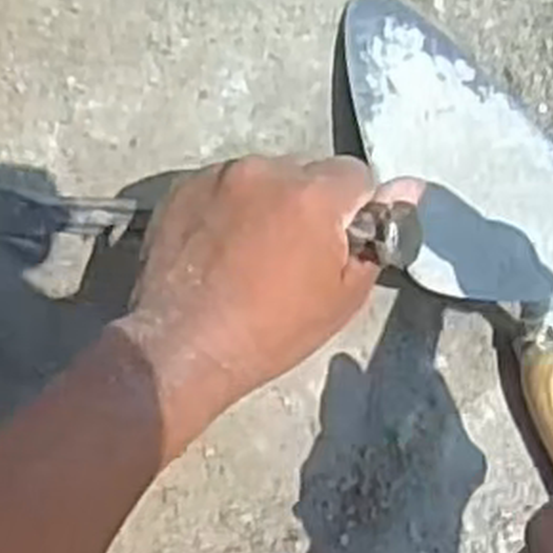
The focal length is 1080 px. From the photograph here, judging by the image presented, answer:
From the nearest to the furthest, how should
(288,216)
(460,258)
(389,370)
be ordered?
(288,216) < (460,258) < (389,370)

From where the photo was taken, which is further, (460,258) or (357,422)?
(357,422)

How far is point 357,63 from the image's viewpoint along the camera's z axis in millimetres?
518

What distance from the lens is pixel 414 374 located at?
0.53m

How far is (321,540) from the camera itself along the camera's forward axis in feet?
1.76

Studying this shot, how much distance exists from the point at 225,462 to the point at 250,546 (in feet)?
0.14

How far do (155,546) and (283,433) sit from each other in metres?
0.09

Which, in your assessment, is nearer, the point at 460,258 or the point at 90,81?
the point at 460,258

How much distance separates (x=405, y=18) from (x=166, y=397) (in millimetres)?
249

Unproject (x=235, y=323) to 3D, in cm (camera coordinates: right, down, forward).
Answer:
(-1.5, 1.7, 39.6)

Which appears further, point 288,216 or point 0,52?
point 0,52

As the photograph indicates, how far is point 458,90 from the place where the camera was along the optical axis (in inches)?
20.18

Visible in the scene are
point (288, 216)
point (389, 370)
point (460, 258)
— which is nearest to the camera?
point (288, 216)

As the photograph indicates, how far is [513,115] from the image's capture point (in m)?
0.51

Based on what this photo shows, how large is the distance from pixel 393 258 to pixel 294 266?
0.04 m

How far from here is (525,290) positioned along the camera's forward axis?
0.48 metres

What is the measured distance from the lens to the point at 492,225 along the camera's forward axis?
0.48 metres

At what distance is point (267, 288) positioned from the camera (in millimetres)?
398

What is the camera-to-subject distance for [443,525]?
526 millimetres

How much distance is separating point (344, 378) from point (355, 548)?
0.09 metres

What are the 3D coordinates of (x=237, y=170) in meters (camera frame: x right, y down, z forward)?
(-0.014, -0.040, 0.411)

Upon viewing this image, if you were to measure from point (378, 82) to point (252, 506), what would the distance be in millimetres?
219

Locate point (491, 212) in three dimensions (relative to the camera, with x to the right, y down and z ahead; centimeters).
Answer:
(9.8, -2.9, 48.9)
